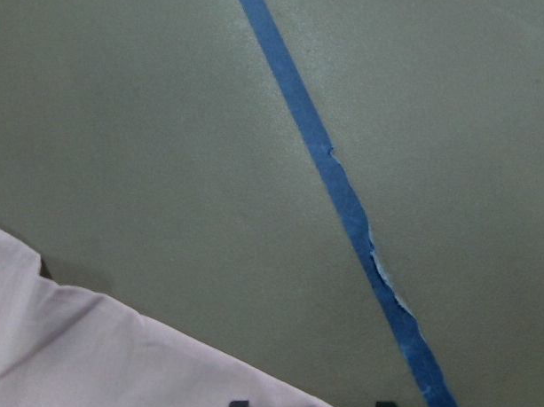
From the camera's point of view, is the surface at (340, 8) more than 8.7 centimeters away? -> yes
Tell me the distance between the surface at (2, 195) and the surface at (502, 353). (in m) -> Approximately 0.220 meters.
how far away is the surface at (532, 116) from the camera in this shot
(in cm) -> That's 16.1 centimeters.
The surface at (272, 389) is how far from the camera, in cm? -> Its depth is about 15.6 centimeters.
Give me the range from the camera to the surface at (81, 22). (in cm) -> Maybe 20.1 centimeters.
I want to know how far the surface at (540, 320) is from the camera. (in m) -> Maybe 0.147 meters.
